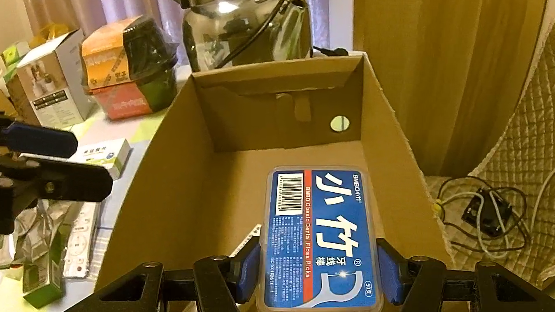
(1) Please identify which of the cardboard box at pixel column 233, row 124 and the blue label at pixel column 318, row 260 is nearest the camera.
a: the blue label
b: the cardboard box
Solution: a
(2) how wide would u say the blue label at pixel column 318, row 260 is
a: 2.0 cm
b: 4.4 cm
c: 3.0 cm
Solution: b
